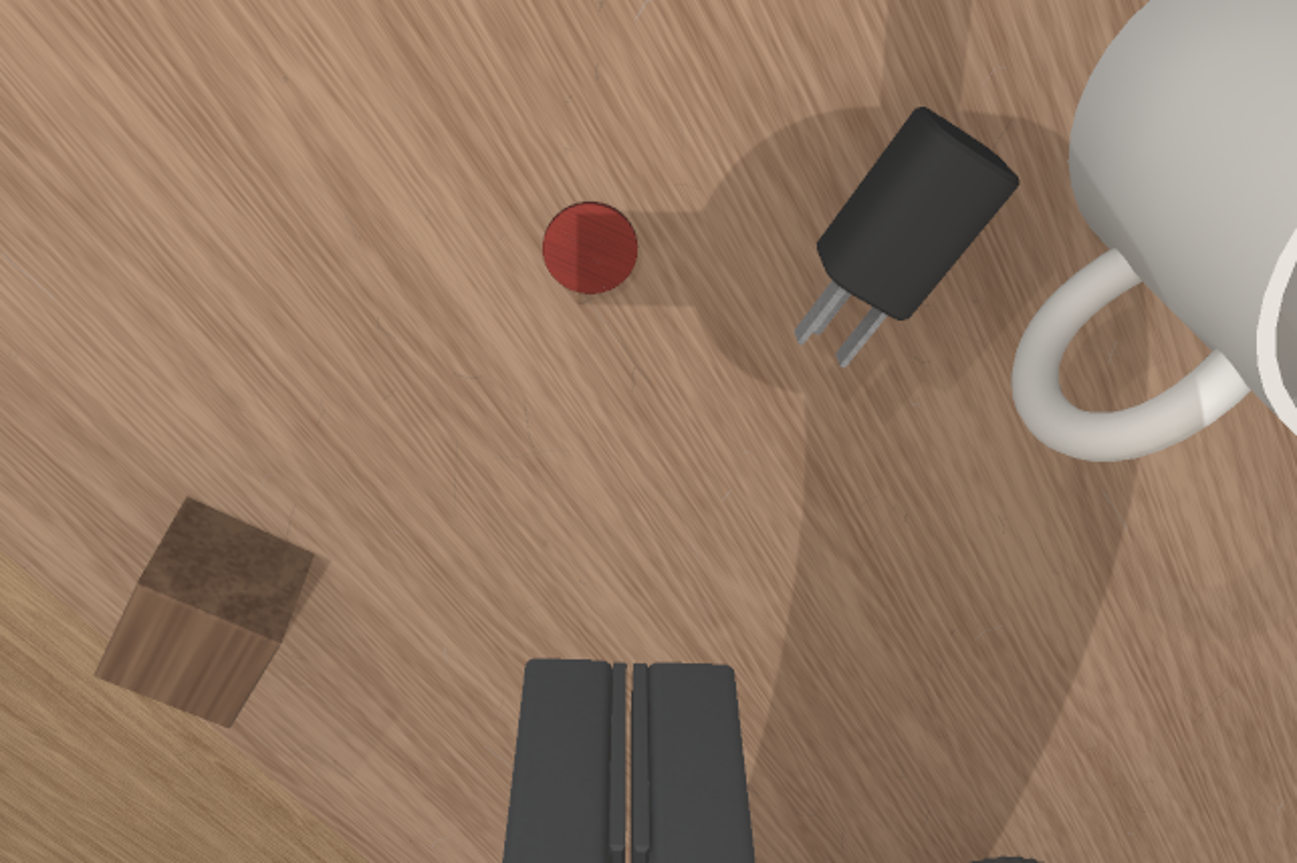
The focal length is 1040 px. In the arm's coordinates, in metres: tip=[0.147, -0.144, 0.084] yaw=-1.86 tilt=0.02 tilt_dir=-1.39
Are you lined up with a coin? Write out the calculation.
Coin: pixel (590, 247)
Going straight down, the gripper lands at: (621, 248)
Gap right in the picture ~ -0.007 m
Gap up in the picture ~ 0.000 m
Picture right, in the arm's axes = (cos(yaw), sin(yaw)) = (cos(-1.86), sin(-1.86)) = (-0.285, -0.958)
Picture up, in the arm's axes = (-sin(yaw), cos(yaw)) = (0.958, -0.285)
Move = gap right * picture right + gap up * picture up = -0.007 * (-0.285, -0.958) + 0.000 * (0.958, -0.285) = (0.002, 0.007) m
Target = tip + move = (0.147, -0.144) + (0.002, 0.007) = (0.149, -0.137) m
Distance to move = sqrt(0.002**2 + 0.007**2) = 0.007 m
Lined up (within 0.02 m)? 0.007 < 0.02, so yes
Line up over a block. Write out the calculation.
Block: pixel (206, 613)
Going straight down, the gripper lands at: (621, 248)
Gap right in the picture ~ -0.110 m
Gap up in the picture ~ -0.091 m
Picture right, in the arm's axes = (cos(yaw), sin(yaw)) = (cos(-1.86), sin(-1.86)) = (-0.285, -0.958)
Picture up, in the arm's axes = (-sin(yaw), cos(yaw)) = (0.958, -0.285)
Move = gap right * picture right + gap up * picture up = -0.110 * (-0.285, -0.958) + (-0.091) * (0.958, -0.285) = (-0.056, 0.131) m
Target = tip + move = (0.147, -0.144) + (-0.056, 0.131) = (0.091, -0.013) m
Distance to move = sqrt((-0.056)**2 + 0.131**2) = 0.142 m
Already lined up (within 0.02 m)? 0.142 >= 0.02, so no
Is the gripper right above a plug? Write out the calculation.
Plug: pixel (906, 224)
Going straight down, the gripper lands at: (621, 248)
Gap right in the picture ~ 0.063 m
Gap up in the picture ~ 0.017 m
Picture right, in the arm's axes = (cos(yaw), sin(yaw)) = (cos(-1.86), sin(-1.86)) = (-0.285, -0.958)
Picture up, in the arm's axes = (-sin(yaw), cos(yaw)) = (0.958, -0.285)
Move = gap right * picture right + gap up * picture up = 0.063 * (-0.285, -0.958) + 0.017 * (0.958, -0.285) = (-0.002, -0.065) m
Target = tip + move = (0.147, -0.144) + (-0.002, -0.065) = (0.145, -0.209) m
Distance to move = sqrt((-0.002)**2 + (-0.065)**2) = 0.065 m
Lined up (within 0.02 m)? 0.065 >= 0.02, so no
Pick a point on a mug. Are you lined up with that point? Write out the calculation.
Mug: pixel (1231, 210)
Going straight down, the gripper lands at: (621, 248)
Gap right in the picture ~ 0.105 m
Gap up in the picture ~ 0.037 m
Picture right, in the arm's axes = (cos(yaw), sin(yaw)) = (cos(-1.86), sin(-1.86)) = (-0.285, -0.958)
Picture up, in the arm's axes = (-sin(yaw), cos(yaw)) = (0.958, -0.285)
Move = gap right * picture right + gap up * picture up = 0.105 * (-0.285, -0.958) + 0.037 * (0.958, -0.285) = (0.006, -0.111) m
Target = tip + move = (0.147, -0.144) + (0.006, -0.111) = (0.153, -0.255) m
Distance to move = sqrt(0.006**2 + (-0.111)**2) = 0.111 m
Lined up (within 0.02 m)? 0.111 >= 0.02, so no
